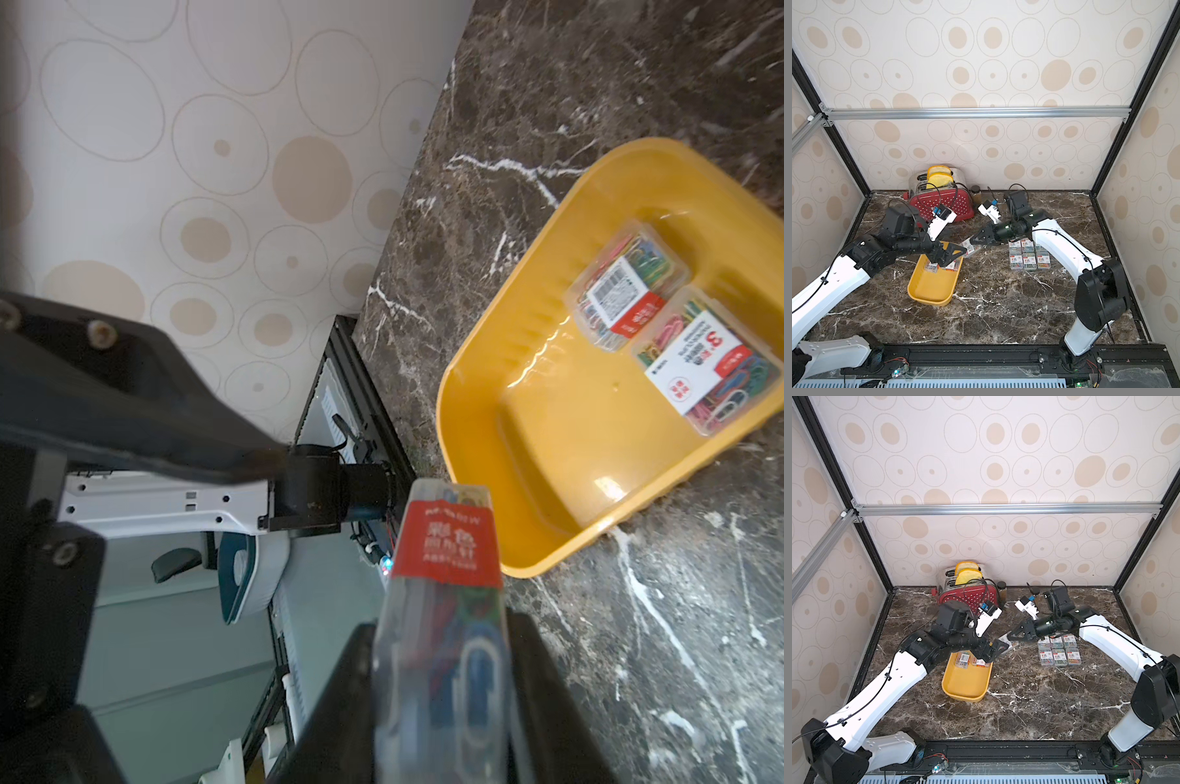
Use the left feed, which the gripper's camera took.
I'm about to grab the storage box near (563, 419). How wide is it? 16.5 centimetres
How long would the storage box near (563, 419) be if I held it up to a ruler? 24.7 centimetres
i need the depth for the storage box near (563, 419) 33.6 centimetres
